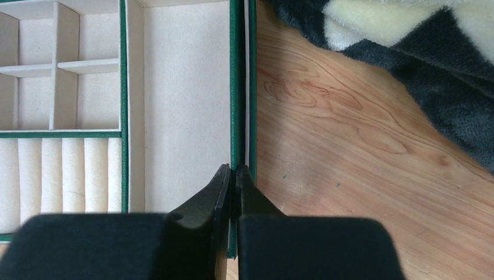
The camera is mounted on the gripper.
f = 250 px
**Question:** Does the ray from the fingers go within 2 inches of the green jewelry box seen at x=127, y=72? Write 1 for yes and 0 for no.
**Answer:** 0

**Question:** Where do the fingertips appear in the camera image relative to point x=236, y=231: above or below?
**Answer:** above

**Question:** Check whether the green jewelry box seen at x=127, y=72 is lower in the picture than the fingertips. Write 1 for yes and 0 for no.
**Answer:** 0

